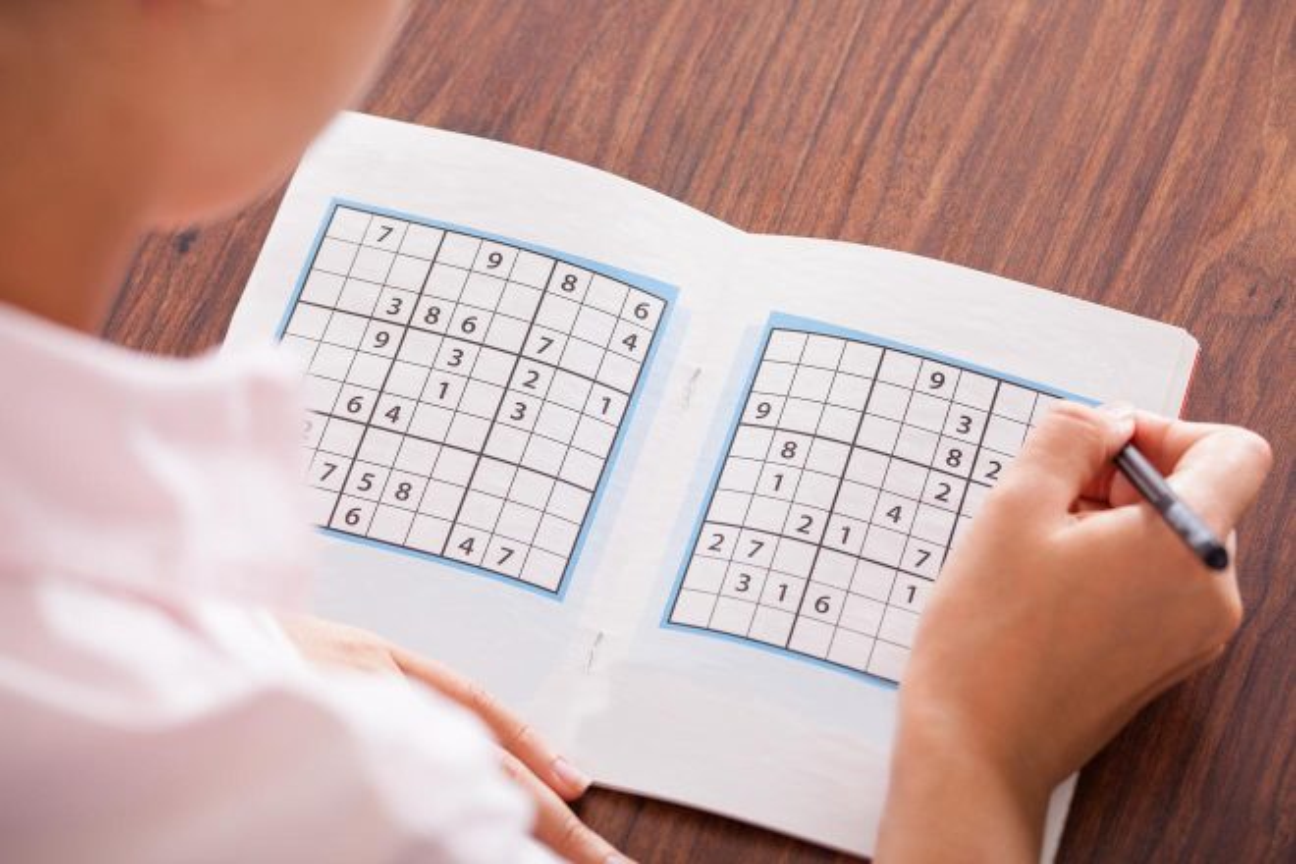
**Question:** Please give distance of the black pen at column 1171, row 507 from the book page at column 833, row 515. Give it in inches. Return JSON.
**Answer:** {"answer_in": 4.6}

**Question:** Estimate the distance from the camera to the spot at pixel column 535, row 537. Give it in inches. Return JSON.
**Answer:** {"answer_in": 30.4}

**Question:** checking depth order, the spot at pixel column 658, row 199 or the black pen nearer the camera? Return JSON.
**Answer:** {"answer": "black pen"}

